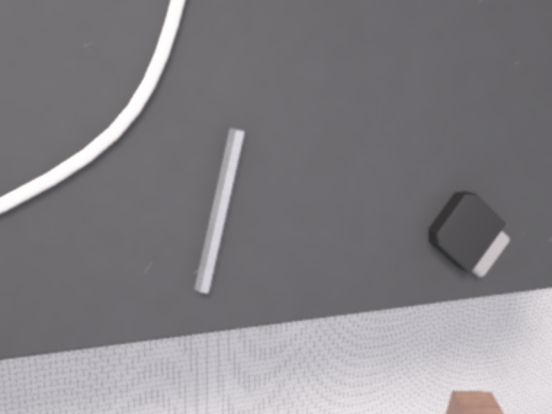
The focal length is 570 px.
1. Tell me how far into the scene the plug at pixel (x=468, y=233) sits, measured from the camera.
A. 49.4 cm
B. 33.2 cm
B
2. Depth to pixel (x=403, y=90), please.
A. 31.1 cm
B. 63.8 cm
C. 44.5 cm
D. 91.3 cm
A
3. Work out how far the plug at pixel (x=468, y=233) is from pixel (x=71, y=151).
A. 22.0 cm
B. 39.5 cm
A
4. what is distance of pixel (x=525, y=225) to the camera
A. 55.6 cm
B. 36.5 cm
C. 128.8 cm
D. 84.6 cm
B
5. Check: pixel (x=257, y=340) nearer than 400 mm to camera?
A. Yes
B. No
B
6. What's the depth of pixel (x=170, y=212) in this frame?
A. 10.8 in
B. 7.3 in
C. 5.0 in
A
